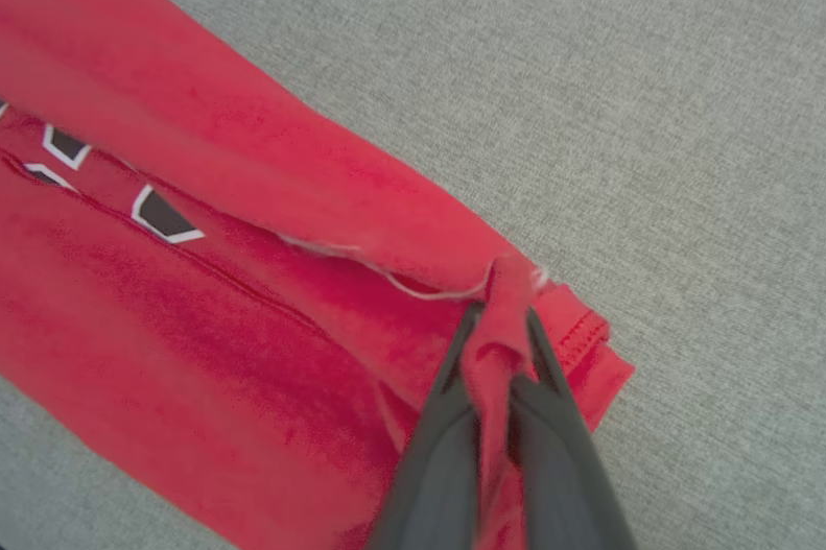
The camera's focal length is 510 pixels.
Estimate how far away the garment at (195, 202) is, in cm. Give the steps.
True span: about 13.6 cm
Edge pixels: (50, 410), (277, 86)
Span in pixels = sqrt((277 - 50)^2 + (410 - 86)^2) = 396 px
Depth = focal length * true span / span in pixels = 510 * 13.6 / 396 = 17.5 cm
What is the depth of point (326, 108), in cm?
18.7
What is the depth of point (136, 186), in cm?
17.7
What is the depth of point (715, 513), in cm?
15.6
